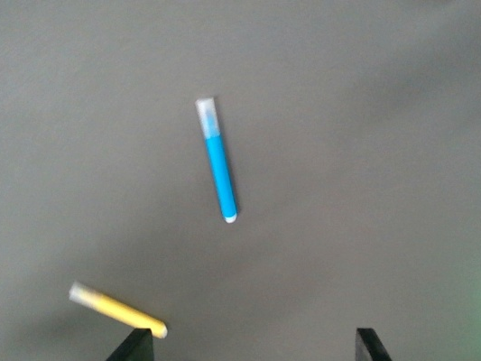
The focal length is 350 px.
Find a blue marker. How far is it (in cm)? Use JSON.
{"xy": [207, 108], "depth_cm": 32.7}
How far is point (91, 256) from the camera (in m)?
0.411
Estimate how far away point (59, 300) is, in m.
0.444
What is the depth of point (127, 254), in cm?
41.3
